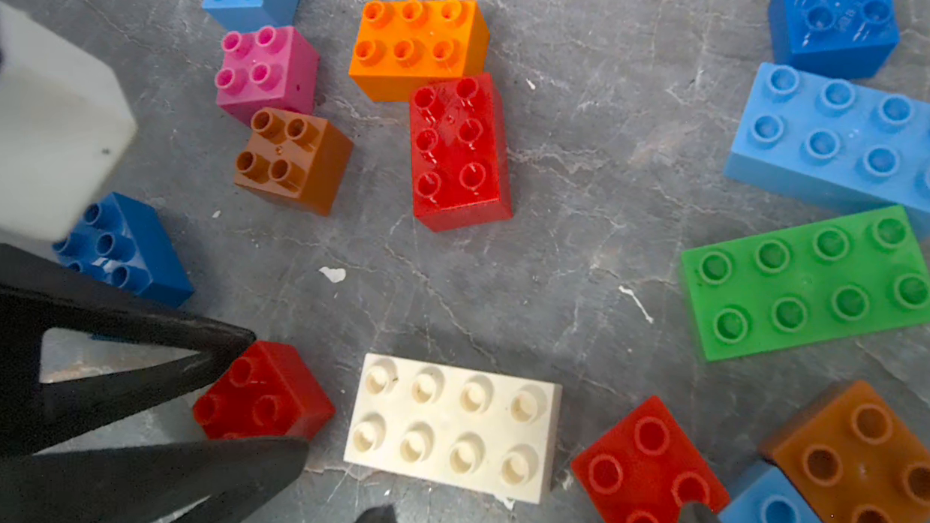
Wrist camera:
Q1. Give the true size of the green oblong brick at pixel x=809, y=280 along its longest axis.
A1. about 6.4 centimeters

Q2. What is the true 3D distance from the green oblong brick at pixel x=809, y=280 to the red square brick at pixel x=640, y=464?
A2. about 6.8 centimeters

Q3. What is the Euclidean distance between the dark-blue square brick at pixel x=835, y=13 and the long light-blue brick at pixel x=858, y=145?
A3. about 4.1 centimeters

